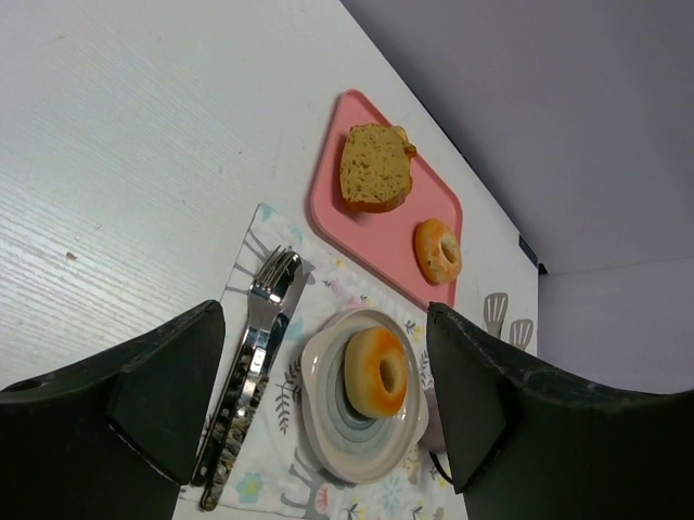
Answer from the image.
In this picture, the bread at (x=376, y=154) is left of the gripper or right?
Right, that's it.

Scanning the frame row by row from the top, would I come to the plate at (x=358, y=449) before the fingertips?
No.

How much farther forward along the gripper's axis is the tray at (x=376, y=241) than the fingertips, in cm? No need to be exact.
Around 29 centimeters to go.

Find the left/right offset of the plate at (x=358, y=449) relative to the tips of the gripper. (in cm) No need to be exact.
Just about 3 centimeters right.

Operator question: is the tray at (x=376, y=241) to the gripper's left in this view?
no

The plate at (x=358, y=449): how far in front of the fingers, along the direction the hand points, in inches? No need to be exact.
Roughly 2 inches.

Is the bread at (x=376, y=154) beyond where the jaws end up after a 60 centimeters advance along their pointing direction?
no

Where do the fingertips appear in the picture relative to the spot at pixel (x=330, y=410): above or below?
In the picture, the fingertips are above the spot at pixel (x=330, y=410).

